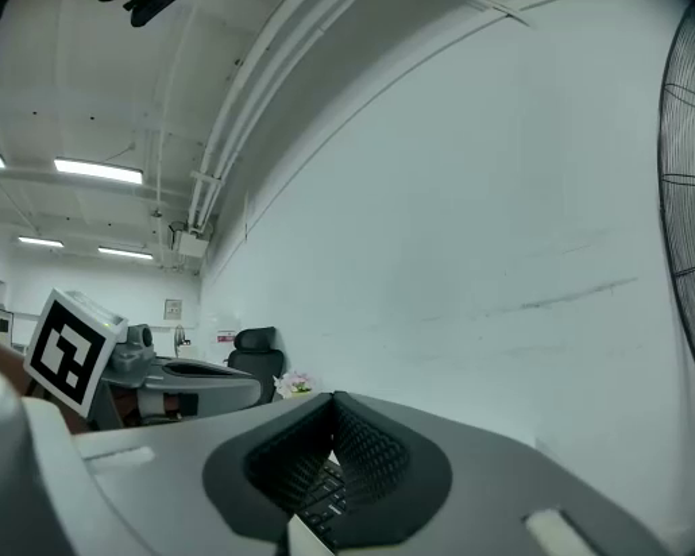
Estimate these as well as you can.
What distance separates point column 313, row 250 from the camera in centimeters?
Answer: 100.2
How far is point column 464, row 267 from where the picture was taken in centimeters?
Answer: 49.9
distance from camera to point column 477, row 250 in centimeters?
Answer: 48.2
Which one is less deep in the scene, point column 182, row 230 or point column 481, row 354?
Answer: point column 481, row 354
What's the range from the camera to point column 176, row 317 in centimeters?
Answer: 392.6
Between point column 477, row 250 and point column 481, row 354, what's the distance in centimeters?
Answer: 26.0
i need the depth for point column 396, row 248
Give it in centimeters.
Answer: 66.4
dist point column 176, row 317 to point column 182, row 230 in centimeters?
Answer: 261.9
